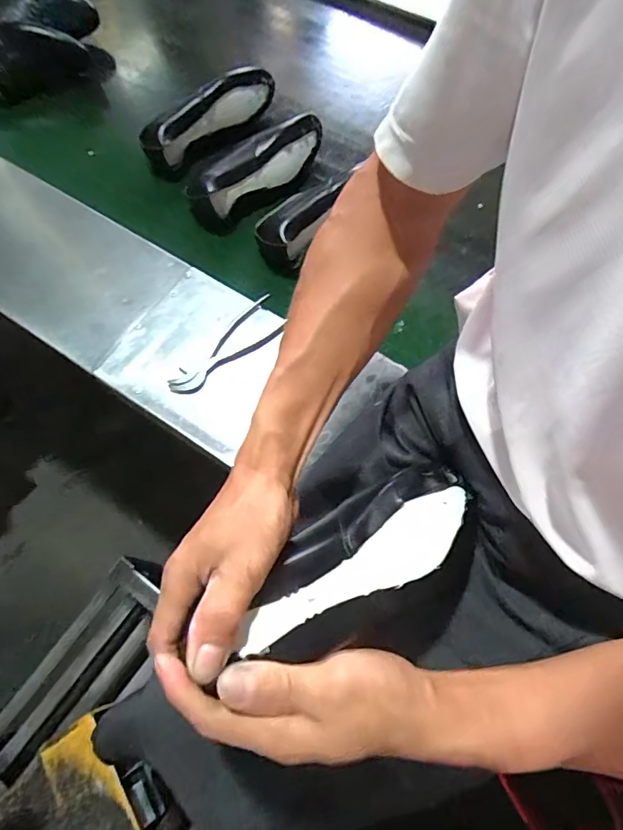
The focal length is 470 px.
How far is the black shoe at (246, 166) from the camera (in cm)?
78.5
